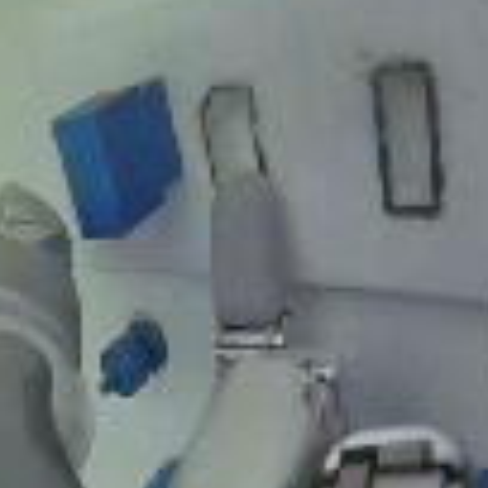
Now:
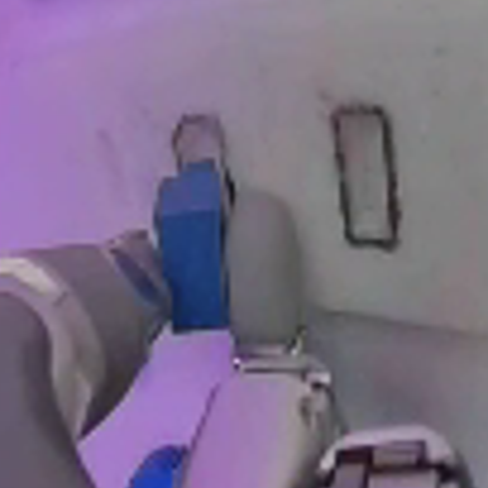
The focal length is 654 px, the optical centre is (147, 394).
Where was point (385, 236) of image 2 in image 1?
[426, 203]
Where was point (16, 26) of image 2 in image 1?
[35, 7]
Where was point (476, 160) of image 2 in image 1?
out of view
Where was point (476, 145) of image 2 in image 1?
out of view
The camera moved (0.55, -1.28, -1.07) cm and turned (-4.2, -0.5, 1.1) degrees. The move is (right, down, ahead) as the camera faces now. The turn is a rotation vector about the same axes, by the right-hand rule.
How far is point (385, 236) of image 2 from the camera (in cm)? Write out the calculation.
In image 1: (426, 203)
Lens distortion: too large to triangulate
Depth: about 11.9 cm
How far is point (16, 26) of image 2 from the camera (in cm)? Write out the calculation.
In image 1: (35, 7)
Lens distortion: too large to triangulate
Depth: about 16.1 cm
